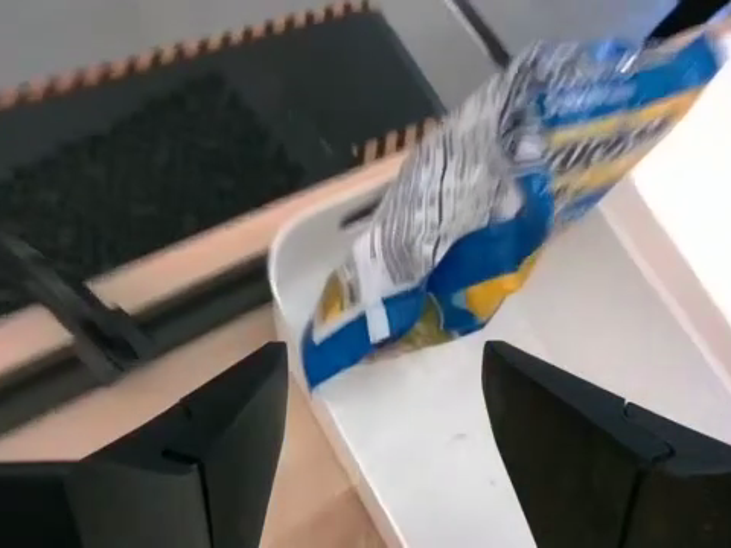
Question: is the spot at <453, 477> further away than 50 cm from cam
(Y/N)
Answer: N

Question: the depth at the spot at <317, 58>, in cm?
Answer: 132.4

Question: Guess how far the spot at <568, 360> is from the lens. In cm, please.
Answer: 26.2

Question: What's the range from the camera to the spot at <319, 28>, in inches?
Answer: 53.7

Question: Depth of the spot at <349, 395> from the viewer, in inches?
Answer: 9.4

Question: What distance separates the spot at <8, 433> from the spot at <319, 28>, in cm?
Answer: 138.7

